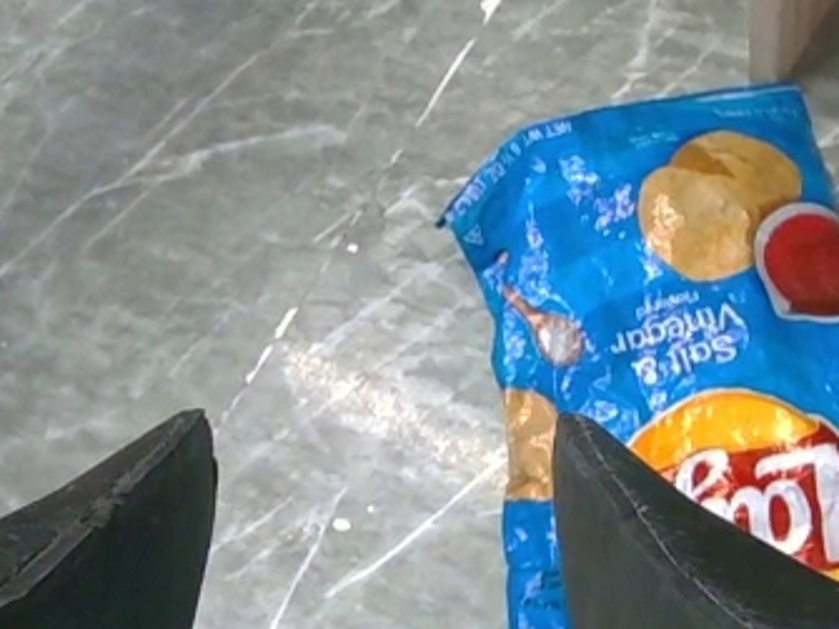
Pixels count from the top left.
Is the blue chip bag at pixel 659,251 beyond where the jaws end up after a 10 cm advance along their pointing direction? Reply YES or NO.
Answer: YES.
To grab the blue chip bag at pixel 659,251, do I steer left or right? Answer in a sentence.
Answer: The blue chip bag at pixel 659,251 lies to the gripper's right.
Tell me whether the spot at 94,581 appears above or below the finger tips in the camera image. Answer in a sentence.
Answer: In the camera image, the spot at 94,581 is below the finger tips.
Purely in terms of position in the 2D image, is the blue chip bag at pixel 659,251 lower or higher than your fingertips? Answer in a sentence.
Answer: In the 2D image, the blue chip bag at pixel 659,251 appears higher than the fingertips.
